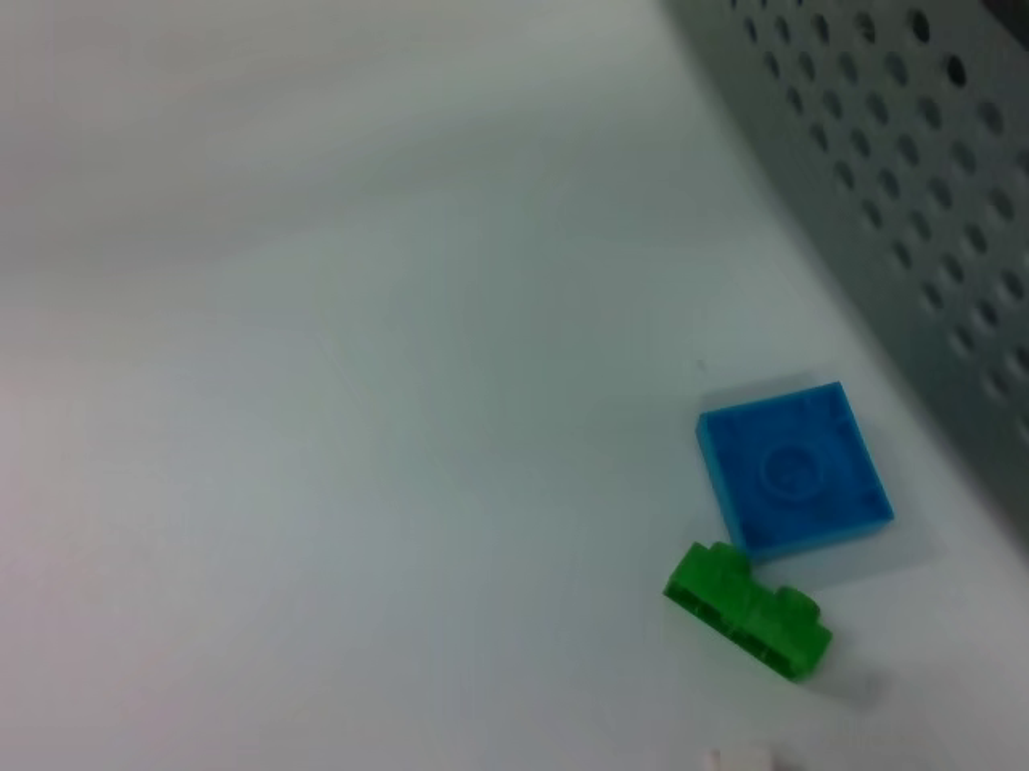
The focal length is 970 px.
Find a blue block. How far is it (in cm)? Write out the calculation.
Position in the image: (795, 481)
Opposite edges: (716, 495), (866, 447)
Size in the image = √((866 − 716)² + (495 − 447)²) = 157 px
True size ≈ 3.4 cm
Distance from the camera = focal length × true size ÷ size in the image = 970 × 3.4 ÷ 157 = 21.0 cm
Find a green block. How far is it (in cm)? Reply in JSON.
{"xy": [774, 625], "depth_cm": 19.0}
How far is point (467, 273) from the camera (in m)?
0.244
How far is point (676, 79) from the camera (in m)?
0.267
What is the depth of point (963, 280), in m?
0.181
